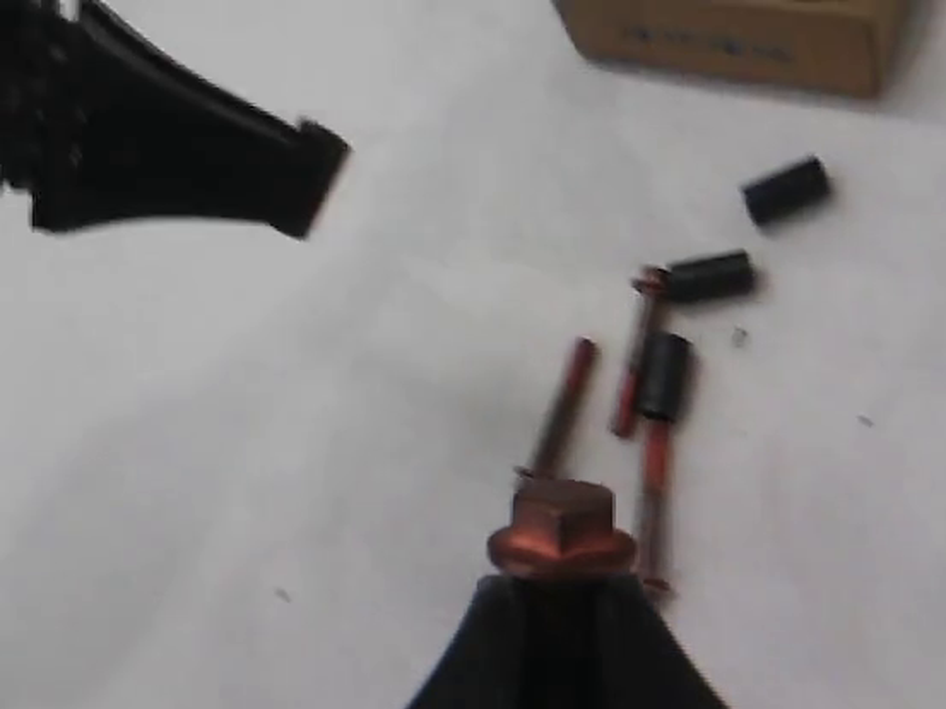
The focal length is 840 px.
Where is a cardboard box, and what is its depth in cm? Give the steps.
Location: (751, 41)
Opposite edges: (577, 50), (898, 50)
Size in pixels = 898 − 577 = 321 px
True size ≈ 15.0 cm
Depth = focal length × true size / size in pixels = 840 × 15.0 / 321 = 39.3 cm
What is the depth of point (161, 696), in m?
0.403
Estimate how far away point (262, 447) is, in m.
0.425
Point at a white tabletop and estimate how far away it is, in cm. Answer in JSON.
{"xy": [257, 446], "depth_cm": 42.6}
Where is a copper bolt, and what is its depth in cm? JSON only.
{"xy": [561, 523], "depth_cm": 10.1}
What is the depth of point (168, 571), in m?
0.423
